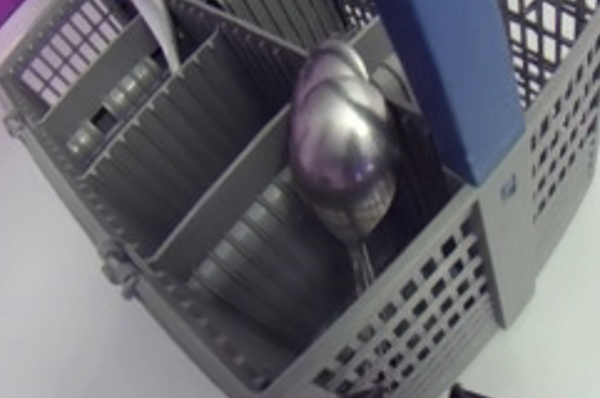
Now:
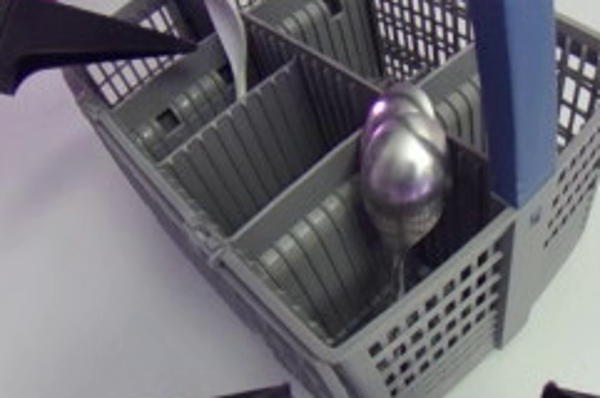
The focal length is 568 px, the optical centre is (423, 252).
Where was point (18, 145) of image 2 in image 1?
out of view
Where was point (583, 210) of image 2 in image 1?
[587, 156]
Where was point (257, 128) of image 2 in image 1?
[190, 115]
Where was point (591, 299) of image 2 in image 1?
[599, 259]
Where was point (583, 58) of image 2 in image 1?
out of view
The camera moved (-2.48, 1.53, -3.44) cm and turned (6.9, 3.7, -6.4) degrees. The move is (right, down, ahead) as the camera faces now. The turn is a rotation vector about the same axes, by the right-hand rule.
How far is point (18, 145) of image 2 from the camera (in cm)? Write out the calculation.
Same point in image 1: out of view, so can't triangulate
Estimated depth ≈ 37.6 cm
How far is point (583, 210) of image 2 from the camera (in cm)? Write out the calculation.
Same point in image 1: (587, 156)
Lens distortion: too large to triangulate
Estimated depth ≈ 23.9 cm
